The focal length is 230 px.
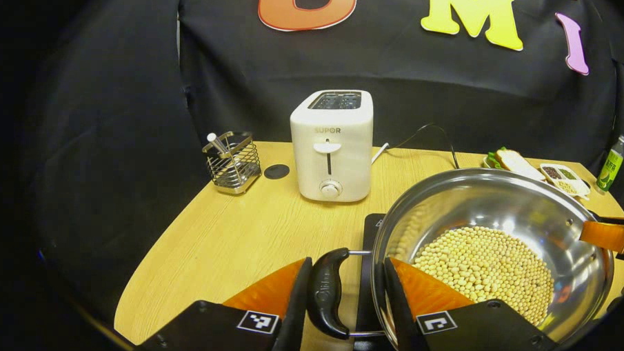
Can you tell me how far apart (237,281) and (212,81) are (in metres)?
0.587

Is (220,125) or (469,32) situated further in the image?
(220,125)

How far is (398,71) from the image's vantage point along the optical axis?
1.533ft

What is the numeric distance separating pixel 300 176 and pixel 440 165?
0.315 m

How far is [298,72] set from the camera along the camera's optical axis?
1.679ft

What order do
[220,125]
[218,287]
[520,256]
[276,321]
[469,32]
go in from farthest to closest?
[220,125], [469,32], [218,287], [520,256], [276,321]

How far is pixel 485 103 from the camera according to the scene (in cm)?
44.9

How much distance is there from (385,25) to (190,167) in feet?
2.314

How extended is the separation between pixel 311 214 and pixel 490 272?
0.260 meters

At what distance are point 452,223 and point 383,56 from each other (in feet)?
1.556

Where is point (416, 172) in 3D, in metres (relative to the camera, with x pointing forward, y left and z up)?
(0.411, -0.211, 0.005)

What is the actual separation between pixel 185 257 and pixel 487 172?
41.2cm

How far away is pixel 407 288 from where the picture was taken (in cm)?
9.4

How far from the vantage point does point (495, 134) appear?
487 millimetres

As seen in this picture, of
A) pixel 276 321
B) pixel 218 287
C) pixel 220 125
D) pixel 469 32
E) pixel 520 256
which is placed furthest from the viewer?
pixel 220 125

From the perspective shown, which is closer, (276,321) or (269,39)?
(276,321)

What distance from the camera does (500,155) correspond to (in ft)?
1.182

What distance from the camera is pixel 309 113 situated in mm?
289

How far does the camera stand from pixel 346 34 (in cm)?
43.9

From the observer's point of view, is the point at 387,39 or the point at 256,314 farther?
the point at 387,39

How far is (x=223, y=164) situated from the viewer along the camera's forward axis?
0.351 m

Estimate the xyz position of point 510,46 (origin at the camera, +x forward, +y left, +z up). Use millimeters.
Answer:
(324, -547, 432)

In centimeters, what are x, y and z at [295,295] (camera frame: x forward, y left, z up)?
(10.0, 1.2, -7.1)
